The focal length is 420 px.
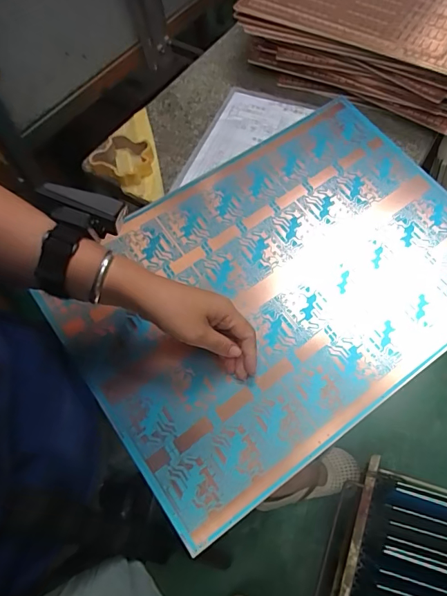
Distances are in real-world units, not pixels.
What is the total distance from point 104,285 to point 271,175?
0.921 ft

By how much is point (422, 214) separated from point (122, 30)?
462mm

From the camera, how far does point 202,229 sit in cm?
55.5

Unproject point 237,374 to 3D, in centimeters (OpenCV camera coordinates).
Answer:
(2.2, 8.5, 47.0)

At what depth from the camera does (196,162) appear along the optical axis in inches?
24.43

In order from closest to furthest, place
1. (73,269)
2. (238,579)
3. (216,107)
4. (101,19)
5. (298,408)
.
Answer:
(73,269)
(298,408)
(101,19)
(216,107)
(238,579)

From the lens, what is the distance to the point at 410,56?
0.546m

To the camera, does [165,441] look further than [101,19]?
No

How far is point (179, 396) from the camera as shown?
476 millimetres

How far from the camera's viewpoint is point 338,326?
0.470m

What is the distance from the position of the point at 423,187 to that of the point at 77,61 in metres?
0.463

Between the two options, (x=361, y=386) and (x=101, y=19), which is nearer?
(x=361, y=386)

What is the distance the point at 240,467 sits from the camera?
431mm

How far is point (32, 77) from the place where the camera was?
0.547 meters

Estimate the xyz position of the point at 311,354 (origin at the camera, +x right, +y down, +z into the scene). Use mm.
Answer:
(106, 65, 467)

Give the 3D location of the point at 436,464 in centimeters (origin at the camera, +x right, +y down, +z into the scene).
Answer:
(45.8, 35.5, 80.6)

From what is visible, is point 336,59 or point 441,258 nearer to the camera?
point 441,258

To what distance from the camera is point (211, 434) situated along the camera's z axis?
1.476 ft

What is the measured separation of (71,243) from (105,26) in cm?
34.7

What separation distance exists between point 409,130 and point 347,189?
0.593 ft

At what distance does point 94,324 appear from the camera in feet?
1.709

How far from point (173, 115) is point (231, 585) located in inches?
32.16

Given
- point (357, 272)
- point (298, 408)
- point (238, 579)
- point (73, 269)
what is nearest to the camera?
point (73, 269)
